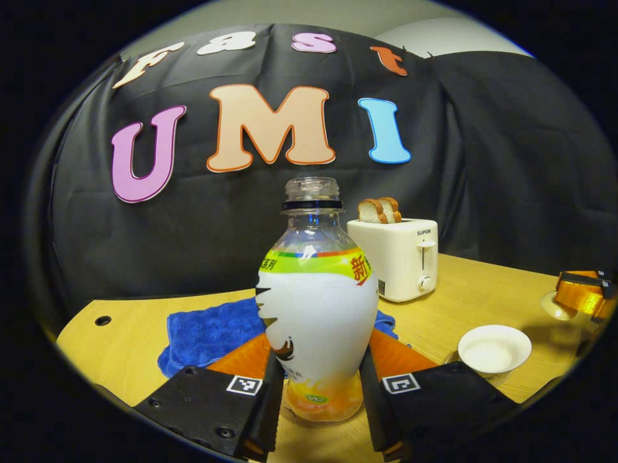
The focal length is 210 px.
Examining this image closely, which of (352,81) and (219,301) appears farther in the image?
(352,81)

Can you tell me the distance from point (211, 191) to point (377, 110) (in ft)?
2.283

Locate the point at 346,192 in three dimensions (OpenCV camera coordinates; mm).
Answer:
(120, -146, 660)

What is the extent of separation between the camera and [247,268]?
0.608 meters

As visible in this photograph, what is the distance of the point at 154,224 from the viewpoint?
506 mm

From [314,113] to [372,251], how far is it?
20.97 inches

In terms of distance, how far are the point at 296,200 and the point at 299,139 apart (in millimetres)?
580

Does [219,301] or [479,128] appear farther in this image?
[479,128]

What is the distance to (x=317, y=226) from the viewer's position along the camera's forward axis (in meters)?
0.087

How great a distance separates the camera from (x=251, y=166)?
555 mm

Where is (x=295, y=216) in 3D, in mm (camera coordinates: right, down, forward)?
(-6, -8, 90)

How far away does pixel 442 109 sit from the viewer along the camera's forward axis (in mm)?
765

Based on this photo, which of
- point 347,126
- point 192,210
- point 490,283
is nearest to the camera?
point 490,283

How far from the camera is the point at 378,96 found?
65.3cm

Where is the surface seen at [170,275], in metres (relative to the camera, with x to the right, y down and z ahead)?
(-0.437, 0.152, 0.531)

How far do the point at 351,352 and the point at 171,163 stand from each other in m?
0.671

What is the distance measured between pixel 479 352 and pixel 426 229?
278 mm

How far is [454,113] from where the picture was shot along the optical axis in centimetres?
79.9

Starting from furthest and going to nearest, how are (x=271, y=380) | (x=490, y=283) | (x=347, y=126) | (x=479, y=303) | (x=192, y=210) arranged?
(x=347, y=126)
(x=192, y=210)
(x=490, y=283)
(x=479, y=303)
(x=271, y=380)

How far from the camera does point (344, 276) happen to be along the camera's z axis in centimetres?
7.3

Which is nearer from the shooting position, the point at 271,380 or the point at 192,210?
the point at 271,380

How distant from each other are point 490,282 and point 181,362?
0.623 meters

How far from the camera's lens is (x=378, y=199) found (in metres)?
0.447
